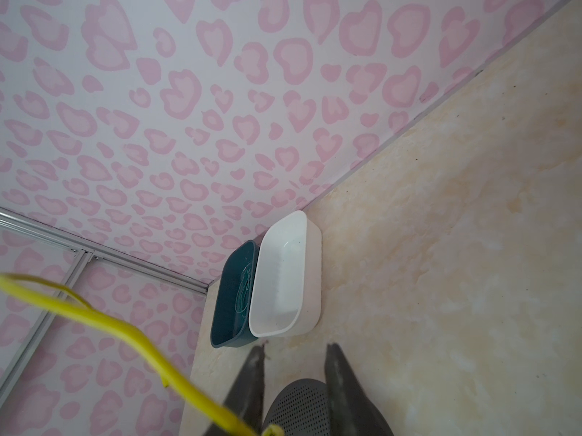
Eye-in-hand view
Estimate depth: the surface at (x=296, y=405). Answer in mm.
Its depth is about 336 mm.
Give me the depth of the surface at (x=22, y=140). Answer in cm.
The surface at (x=22, y=140) sits about 55.2 cm away.
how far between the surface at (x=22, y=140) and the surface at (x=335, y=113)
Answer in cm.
Somewhere around 69.4 cm.
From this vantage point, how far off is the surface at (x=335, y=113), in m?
0.509 m or so.
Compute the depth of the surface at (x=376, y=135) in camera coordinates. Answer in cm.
Maybe 54.3 cm.
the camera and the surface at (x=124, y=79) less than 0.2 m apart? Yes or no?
no
